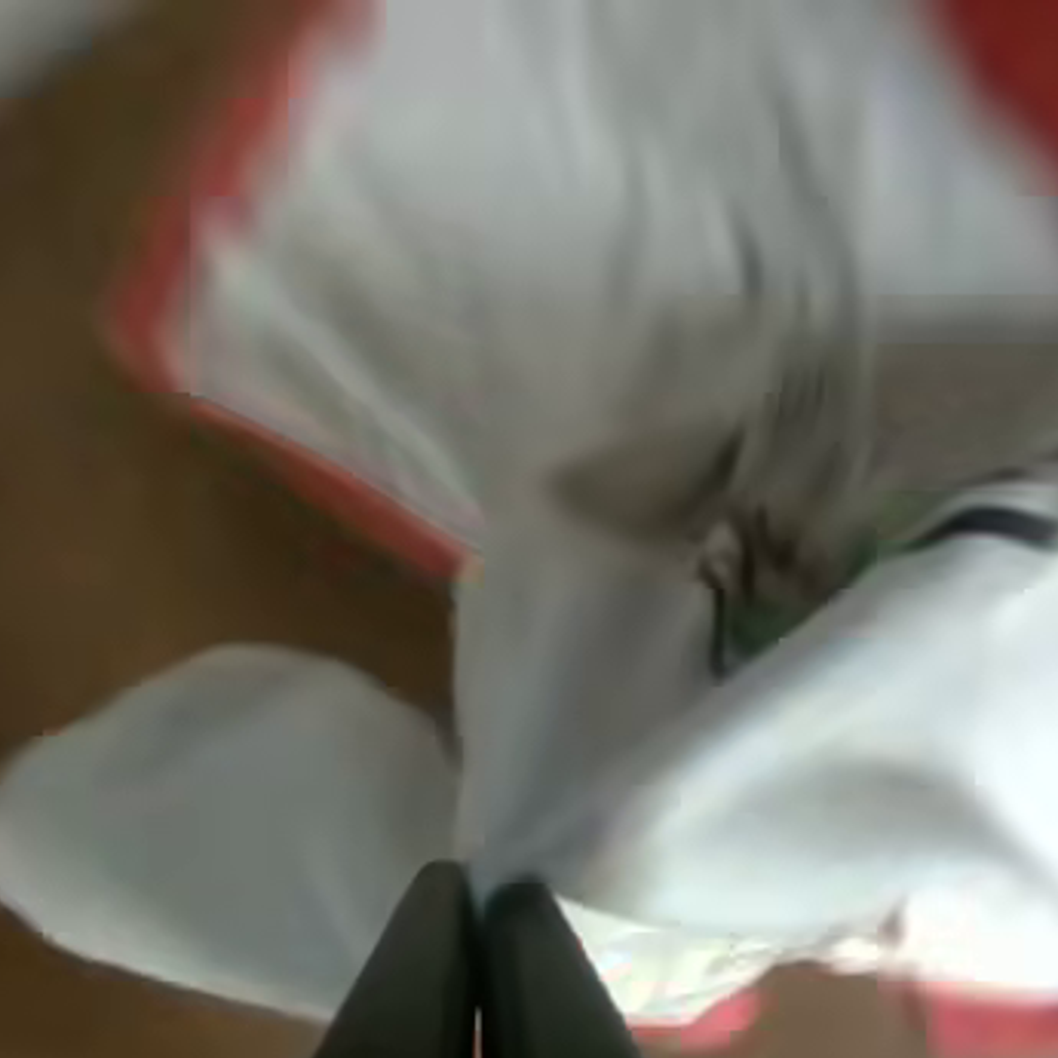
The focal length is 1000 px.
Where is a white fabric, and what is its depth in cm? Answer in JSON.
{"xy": [611, 213], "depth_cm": 35.4}
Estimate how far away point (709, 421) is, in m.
0.341
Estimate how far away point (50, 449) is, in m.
0.442
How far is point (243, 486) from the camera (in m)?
0.416
